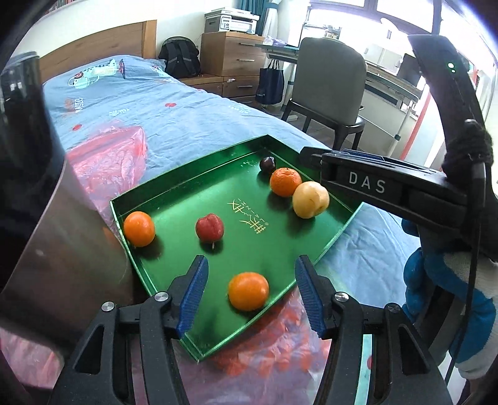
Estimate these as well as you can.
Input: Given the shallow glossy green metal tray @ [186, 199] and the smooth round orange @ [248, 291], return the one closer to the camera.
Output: the smooth round orange
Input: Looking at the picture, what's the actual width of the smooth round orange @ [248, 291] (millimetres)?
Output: 38 mm
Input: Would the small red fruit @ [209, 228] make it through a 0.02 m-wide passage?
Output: nope
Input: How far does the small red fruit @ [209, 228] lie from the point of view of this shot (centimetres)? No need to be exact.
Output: 21 cm
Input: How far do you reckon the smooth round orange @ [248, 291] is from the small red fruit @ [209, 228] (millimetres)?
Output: 82 mm
